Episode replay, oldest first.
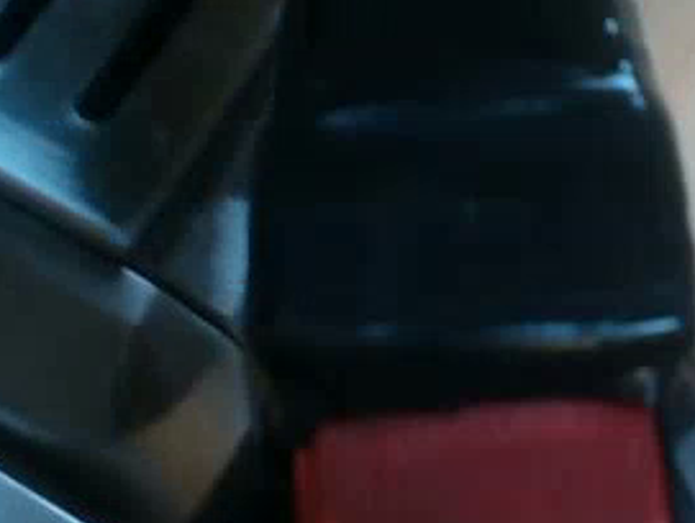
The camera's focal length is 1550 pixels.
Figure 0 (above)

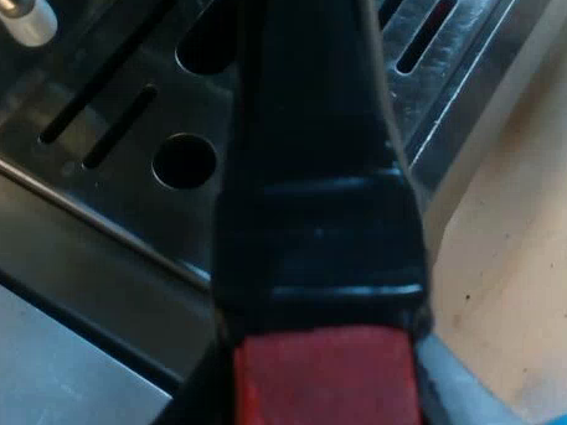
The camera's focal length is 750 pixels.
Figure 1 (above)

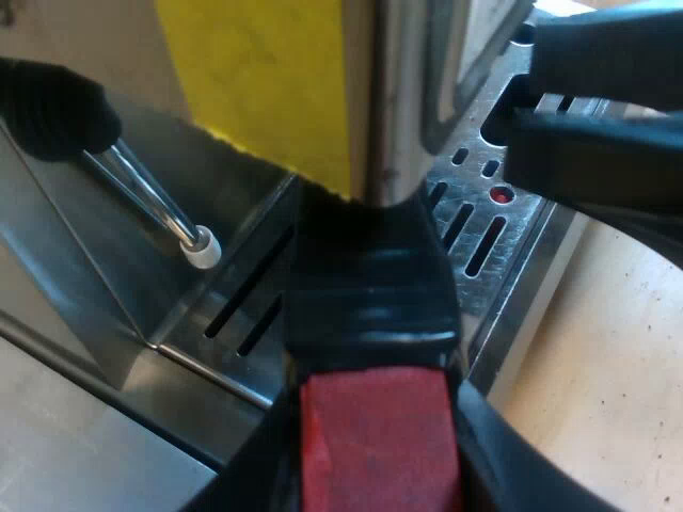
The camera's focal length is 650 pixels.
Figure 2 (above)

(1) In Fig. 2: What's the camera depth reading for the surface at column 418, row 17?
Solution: 2.6 inches
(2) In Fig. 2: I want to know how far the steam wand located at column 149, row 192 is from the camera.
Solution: 8.5 inches
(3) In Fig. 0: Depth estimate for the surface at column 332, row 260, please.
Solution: 3.5 inches
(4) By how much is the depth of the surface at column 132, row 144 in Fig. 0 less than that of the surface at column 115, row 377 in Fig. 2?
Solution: 2.3 inches
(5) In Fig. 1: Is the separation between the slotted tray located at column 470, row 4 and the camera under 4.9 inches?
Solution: No
